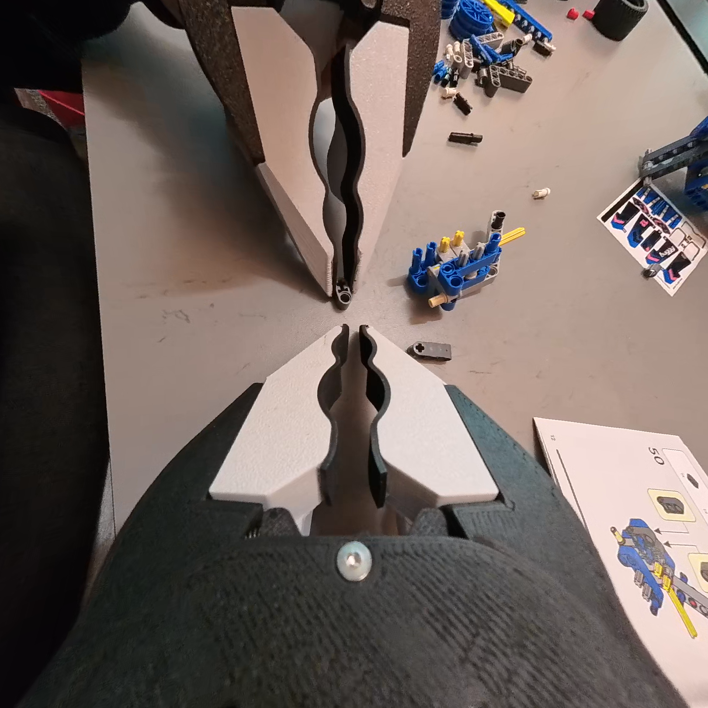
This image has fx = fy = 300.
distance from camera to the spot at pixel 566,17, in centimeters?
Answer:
29.5
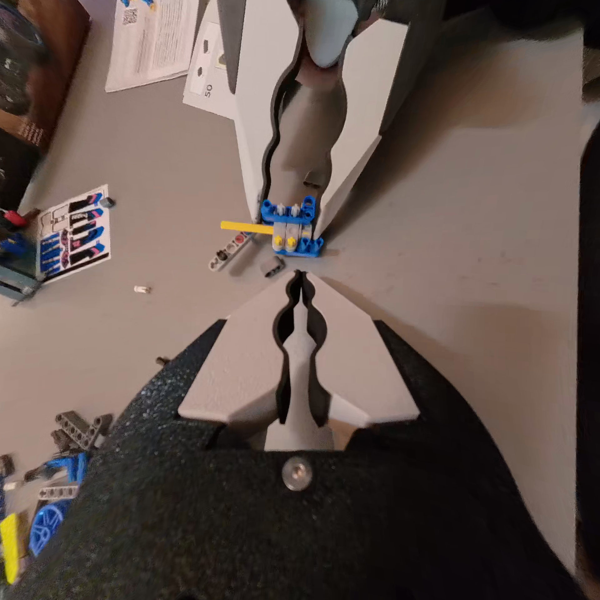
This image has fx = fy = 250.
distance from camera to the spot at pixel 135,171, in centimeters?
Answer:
23.1
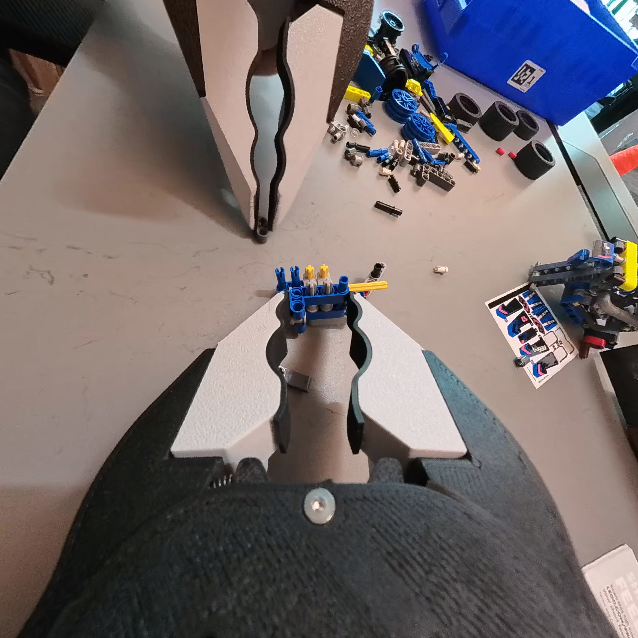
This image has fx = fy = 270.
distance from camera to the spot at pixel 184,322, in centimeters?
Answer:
14.0
